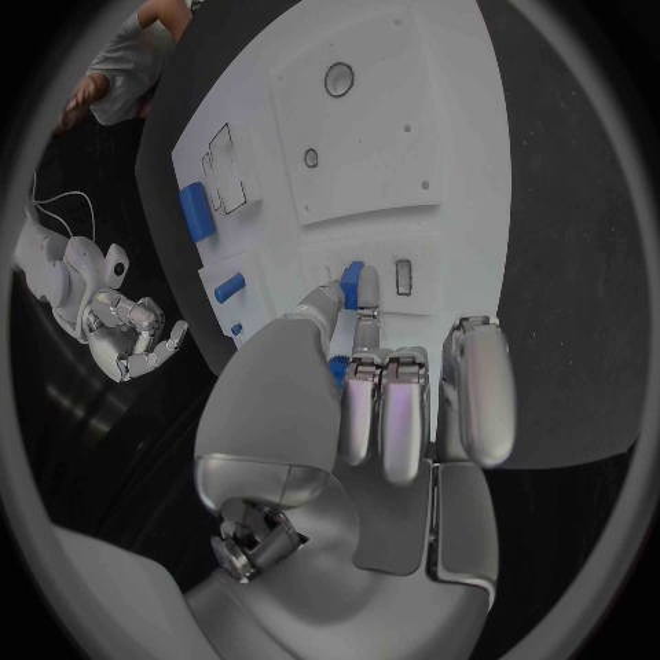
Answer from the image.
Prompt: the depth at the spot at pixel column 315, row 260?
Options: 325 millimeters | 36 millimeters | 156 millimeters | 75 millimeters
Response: 156 millimeters

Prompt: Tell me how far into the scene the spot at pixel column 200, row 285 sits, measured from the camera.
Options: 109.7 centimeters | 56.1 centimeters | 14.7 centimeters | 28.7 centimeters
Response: 28.7 centimeters

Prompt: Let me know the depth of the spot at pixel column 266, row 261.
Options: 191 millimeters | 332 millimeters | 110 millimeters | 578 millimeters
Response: 191 millimeters

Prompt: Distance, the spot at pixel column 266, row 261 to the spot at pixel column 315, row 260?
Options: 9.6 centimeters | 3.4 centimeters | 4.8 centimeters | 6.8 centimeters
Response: 6.8 centimeters

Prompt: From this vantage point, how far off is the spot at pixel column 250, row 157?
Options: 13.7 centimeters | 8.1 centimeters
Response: 13.7 centimeters

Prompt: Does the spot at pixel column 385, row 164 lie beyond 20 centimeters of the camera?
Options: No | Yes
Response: No

